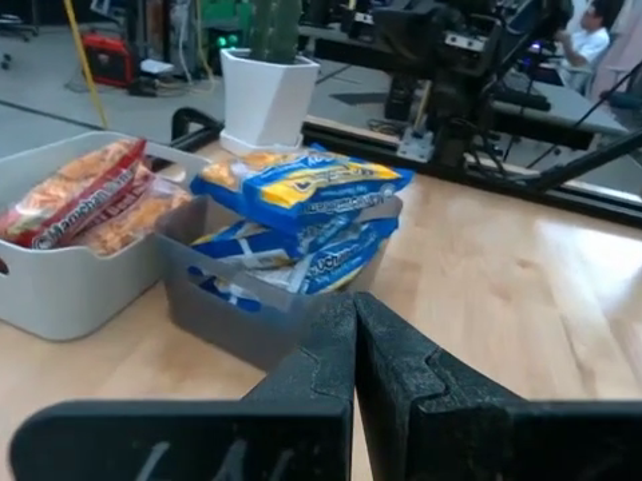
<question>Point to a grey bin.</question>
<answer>(233, 318)</answer>
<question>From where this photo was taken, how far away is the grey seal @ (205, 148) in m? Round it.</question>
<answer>no grey seal visible</answer>
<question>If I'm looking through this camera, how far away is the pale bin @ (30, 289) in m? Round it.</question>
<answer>around 0.27 meters</answer>
